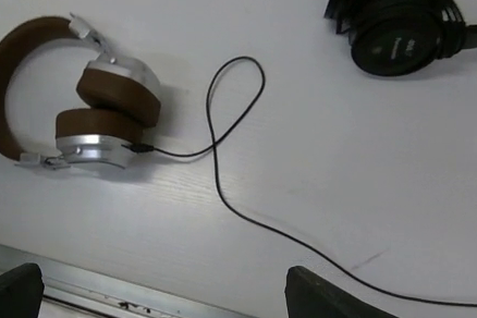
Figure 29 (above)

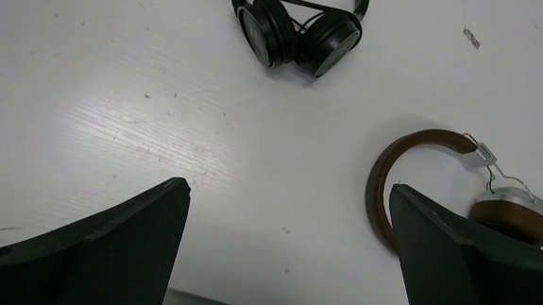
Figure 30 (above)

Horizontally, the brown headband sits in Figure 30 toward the right.
